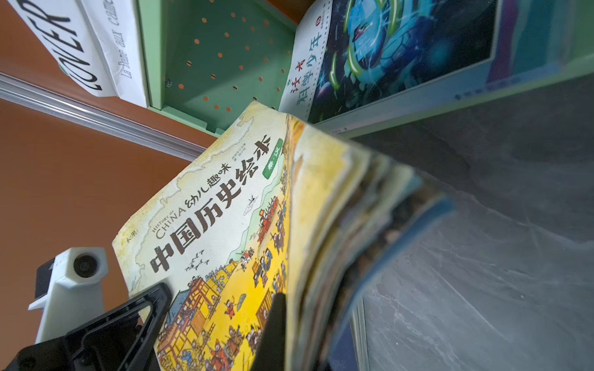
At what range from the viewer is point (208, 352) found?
0.487 feet

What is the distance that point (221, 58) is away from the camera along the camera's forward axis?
0.947 feet

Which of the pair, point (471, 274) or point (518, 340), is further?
point (471, 274)

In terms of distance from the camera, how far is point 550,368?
155 millimetres

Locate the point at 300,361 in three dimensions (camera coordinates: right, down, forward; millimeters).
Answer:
(1, 45, 63)

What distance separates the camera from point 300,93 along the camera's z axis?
0.881 ft

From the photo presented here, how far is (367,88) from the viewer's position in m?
0.17

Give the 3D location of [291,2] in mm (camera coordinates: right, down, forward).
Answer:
(-9, -262, 331)

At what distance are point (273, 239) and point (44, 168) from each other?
2.411 ft

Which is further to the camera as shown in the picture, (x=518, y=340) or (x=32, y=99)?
(x=32, y=99)

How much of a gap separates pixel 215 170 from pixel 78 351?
0.15 metres

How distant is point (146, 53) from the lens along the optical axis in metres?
0.14

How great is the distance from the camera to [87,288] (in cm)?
20.2

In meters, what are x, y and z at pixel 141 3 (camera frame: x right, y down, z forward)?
(-0.075, -0.083, 0.103)

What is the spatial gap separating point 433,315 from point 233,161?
0.731ft

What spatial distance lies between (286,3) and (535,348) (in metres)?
0.44

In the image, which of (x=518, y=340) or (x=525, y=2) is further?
(x=518, y=340)

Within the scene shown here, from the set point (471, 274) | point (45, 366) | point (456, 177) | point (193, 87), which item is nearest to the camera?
point (45, 366)

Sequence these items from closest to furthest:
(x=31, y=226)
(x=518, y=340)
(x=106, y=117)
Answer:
(x=518, y=340), (x=31, y=226), (x=106, y=117)

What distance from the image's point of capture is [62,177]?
1.826ft

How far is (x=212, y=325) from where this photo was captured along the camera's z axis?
0.502ft

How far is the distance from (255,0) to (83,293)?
382 millimetres

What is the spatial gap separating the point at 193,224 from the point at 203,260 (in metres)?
0.03
